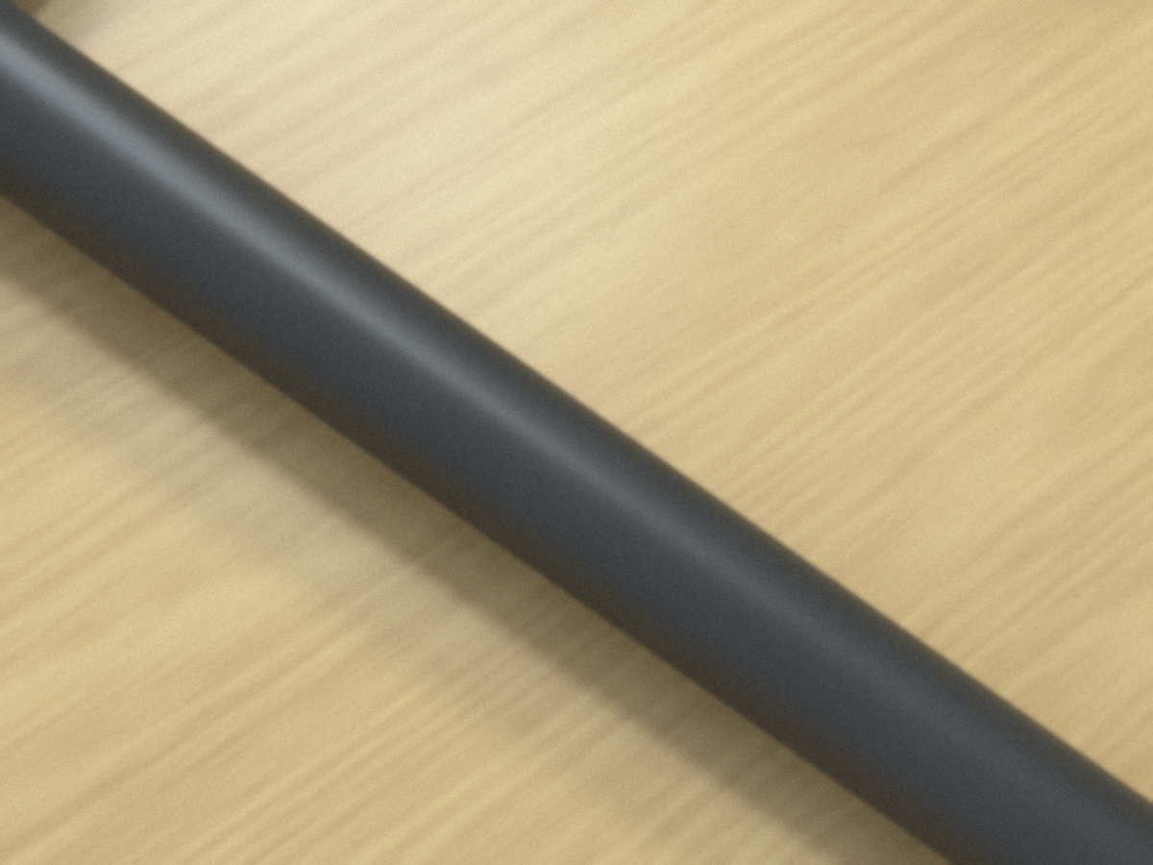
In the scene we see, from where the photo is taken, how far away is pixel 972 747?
0.30 meters

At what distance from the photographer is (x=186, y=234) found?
299mm

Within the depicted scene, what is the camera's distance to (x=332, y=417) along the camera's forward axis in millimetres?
305

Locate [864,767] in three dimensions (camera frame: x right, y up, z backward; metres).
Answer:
(0.042, -0.048, -0.300)

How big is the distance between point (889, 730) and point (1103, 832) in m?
0.03

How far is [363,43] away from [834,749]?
0.449ft

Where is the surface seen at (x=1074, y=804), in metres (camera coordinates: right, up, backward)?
(0.072, -0.054, -0.298)

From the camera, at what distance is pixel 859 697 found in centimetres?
29.7

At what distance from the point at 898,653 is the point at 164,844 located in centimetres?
11.0

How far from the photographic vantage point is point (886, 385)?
0.34 meters

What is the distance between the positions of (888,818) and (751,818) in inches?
0.83

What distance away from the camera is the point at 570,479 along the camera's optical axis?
0.30 metres

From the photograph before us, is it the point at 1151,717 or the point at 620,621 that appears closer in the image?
the point at 620,621

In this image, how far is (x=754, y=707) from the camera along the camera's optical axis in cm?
30.2

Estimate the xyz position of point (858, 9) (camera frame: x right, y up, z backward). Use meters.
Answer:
(0.049, 0.073, -0.357)

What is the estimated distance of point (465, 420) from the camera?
0.979ft

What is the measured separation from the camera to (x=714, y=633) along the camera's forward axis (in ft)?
0.98

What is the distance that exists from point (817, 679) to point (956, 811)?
0.03 meters

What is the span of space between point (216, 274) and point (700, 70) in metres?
0.10

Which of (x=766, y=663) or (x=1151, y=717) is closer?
(x=766, y=663)
